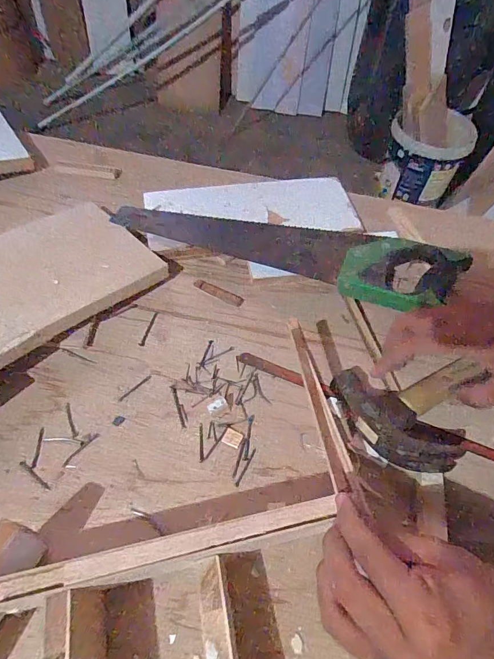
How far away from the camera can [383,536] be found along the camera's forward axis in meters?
0.25

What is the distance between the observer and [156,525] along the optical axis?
0.34 m

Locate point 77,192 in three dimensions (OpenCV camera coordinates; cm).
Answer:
(-23.5, -19.0, 57.2)

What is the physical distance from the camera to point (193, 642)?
0.965ft

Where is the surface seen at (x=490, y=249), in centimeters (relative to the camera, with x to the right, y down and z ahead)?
(35.2, -11.5, 56.2)

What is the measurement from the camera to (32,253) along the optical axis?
0.47m

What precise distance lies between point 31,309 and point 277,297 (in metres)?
0.27

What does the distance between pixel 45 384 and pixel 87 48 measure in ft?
1.40

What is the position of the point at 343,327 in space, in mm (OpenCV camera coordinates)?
(115, -2, 465)

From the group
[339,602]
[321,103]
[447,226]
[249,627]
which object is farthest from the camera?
[447,226]

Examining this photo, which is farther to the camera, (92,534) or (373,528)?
(92,534)

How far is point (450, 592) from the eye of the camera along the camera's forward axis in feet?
0.70

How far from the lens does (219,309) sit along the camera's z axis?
1.561ft

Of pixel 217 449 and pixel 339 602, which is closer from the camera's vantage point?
pixel 339 602

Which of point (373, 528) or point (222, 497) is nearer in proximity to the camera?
point (373, 528)

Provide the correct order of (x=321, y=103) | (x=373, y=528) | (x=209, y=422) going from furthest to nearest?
1. (x=321, y=103)
2. (x=209, y=422)
3. (x=373, y=528)

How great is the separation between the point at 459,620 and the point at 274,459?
19.6 cm

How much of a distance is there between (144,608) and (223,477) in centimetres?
11.5

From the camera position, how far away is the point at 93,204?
0.55 metres

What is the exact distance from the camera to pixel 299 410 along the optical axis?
401 millimetres

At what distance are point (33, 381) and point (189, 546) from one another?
24.5 cm

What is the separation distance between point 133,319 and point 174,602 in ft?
0.93

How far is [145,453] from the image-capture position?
1.230 feet
